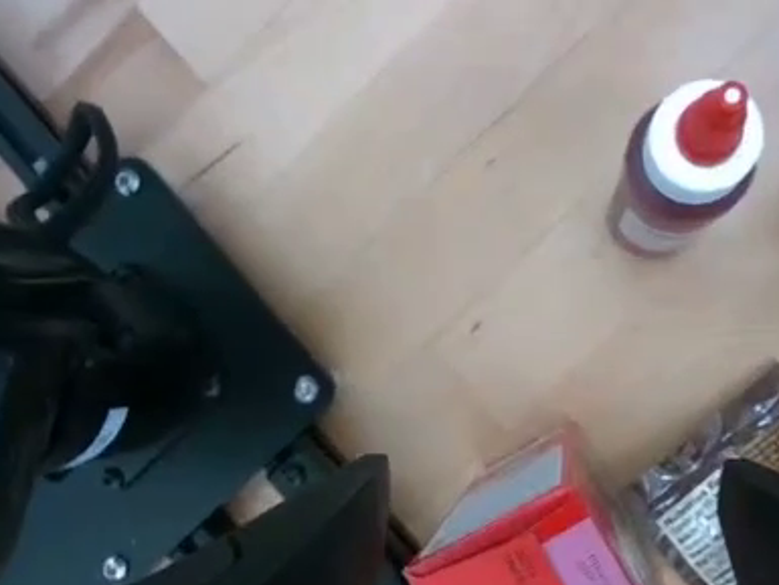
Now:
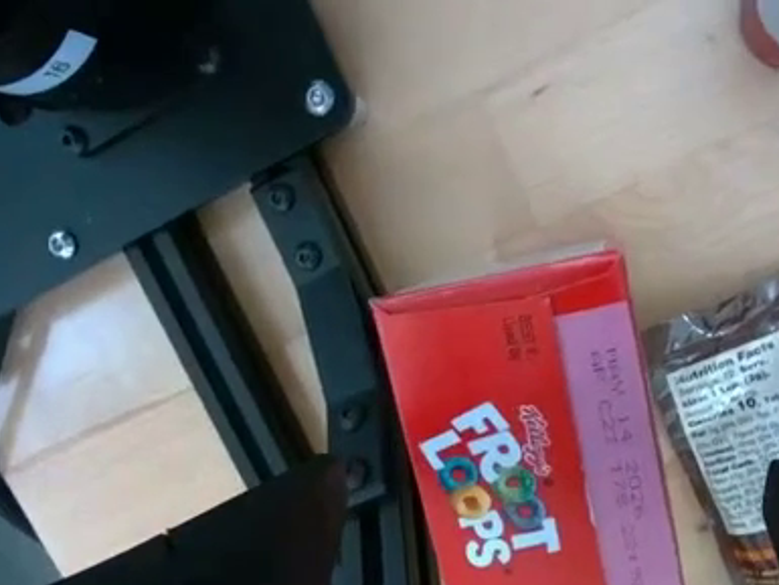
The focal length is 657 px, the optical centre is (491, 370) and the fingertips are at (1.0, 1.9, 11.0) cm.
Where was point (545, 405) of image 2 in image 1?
out of view
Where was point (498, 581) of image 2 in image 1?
out of view
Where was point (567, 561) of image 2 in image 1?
out of view
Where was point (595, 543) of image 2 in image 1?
out of view
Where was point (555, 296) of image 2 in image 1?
[537, 529]
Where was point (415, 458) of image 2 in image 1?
out of view
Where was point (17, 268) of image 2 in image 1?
out of view
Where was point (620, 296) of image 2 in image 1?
[584, 514]
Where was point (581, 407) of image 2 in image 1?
out of view
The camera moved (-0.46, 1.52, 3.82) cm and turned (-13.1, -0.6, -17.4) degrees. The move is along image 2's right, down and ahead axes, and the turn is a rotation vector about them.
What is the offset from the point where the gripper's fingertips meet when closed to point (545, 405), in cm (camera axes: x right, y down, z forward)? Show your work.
Match in image 1: out of view, so can't triangulate
Depth by eye ≈ 10.8 cm
Right of the camera = (x − centre x) × depth ÷ focal length = (545 − 491) × 10.8 ÷ 657 = 0.9 cm
Down from the camera = (y − centre y) × depth ÷ focal length = (405 − 370) × 10.8 ÷ 657 = 0.6 cm
From the fingertips = (right, down, depth) − fingertips = (0.9, 0.6, 10.8) − (1.0, 1.9, 11.0) = (-0.1, -1.3, -0.2) cm
Between the fingers? maybe
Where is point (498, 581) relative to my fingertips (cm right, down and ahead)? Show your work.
Match in image 1: out of view, so can't triangulate
Depth by eye ≈ 11.7 cm
Right of the camera = (x − centre x) × depth ÷ focal length = (498 − 491) × 11.7 ÷ 657 = 0.1 cm
Down from the camera = (y − centre y) × depth ÷ focal length = (581 − 370) × 11.7 ÷ 657 = 3.8 cm
From the fingertips = (right, down, depth) − fingertips = (0.1, 3.8, 11.7) − (1.0, 1.9, 11.0) = (-0.9, 1.9, 0.7) cm
Between the fingers? no
